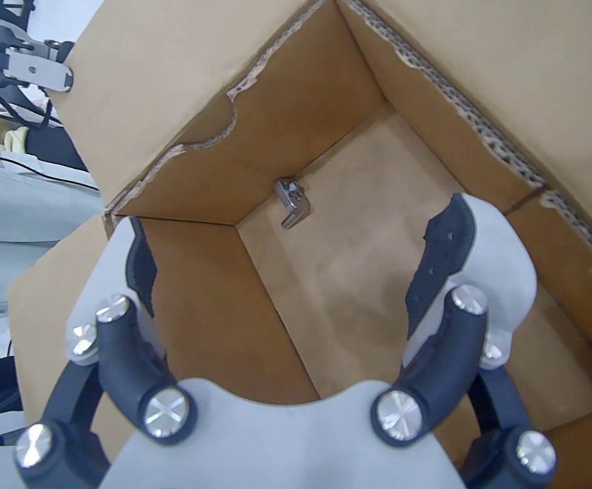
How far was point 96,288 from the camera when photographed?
9.2 cm

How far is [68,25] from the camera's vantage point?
1.601m

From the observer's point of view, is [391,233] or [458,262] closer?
[458,262]

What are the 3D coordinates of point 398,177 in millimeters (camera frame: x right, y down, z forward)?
(83, -54, 249)

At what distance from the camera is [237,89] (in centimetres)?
17.5

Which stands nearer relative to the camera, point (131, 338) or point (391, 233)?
point (131, 338)

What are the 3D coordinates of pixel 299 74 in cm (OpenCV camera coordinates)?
(0.1, -10.7, 18.2)

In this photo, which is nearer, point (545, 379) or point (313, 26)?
point (313, 26)

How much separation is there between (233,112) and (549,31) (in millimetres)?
163

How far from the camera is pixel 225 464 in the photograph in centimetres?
5.7

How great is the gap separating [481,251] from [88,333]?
109mm

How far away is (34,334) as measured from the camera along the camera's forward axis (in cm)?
23.6

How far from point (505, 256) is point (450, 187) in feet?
0.531

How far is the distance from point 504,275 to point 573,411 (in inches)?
7.88

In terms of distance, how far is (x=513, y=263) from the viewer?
8.5 centimetres

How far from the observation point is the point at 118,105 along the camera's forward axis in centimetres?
21.2

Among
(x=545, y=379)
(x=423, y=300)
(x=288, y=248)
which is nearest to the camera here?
(x=423, y=300)

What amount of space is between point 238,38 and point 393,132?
14.5 cm

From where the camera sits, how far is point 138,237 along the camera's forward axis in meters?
0.105

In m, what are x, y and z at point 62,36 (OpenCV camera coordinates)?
(-1.409, -1.228, 1.622)

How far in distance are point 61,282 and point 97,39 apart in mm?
191

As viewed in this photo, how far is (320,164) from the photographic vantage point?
0.920ft

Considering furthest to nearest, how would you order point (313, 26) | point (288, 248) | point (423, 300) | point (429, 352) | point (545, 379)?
1. point (288, 248)
2. point (545, 379)
3. point (313, 26)
4. point (423, 300)
5. point (429, 352)
